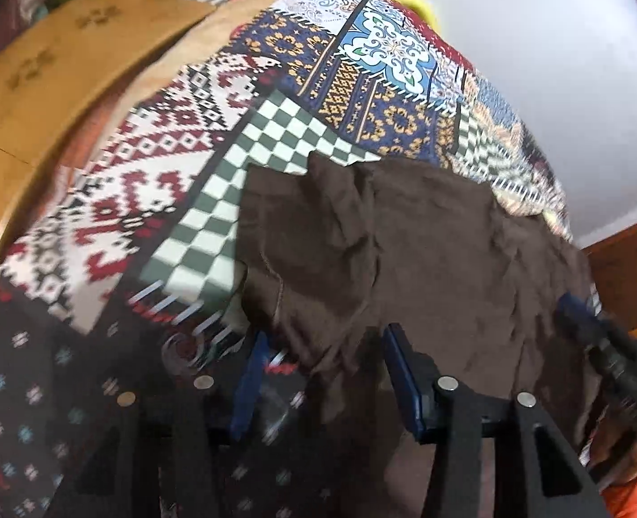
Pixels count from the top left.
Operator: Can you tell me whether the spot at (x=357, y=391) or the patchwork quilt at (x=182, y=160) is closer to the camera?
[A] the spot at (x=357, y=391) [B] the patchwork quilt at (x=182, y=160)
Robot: A
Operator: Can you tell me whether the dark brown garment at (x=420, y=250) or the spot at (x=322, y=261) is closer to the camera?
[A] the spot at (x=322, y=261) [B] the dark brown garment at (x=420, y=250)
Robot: A
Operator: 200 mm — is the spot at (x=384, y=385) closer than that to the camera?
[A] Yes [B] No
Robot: A
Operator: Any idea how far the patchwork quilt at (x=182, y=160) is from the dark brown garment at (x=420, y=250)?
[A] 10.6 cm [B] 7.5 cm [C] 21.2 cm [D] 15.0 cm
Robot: D
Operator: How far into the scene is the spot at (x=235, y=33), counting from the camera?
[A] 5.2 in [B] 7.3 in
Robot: B
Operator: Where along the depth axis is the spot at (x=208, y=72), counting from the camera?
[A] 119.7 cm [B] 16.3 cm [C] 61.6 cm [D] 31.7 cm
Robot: B
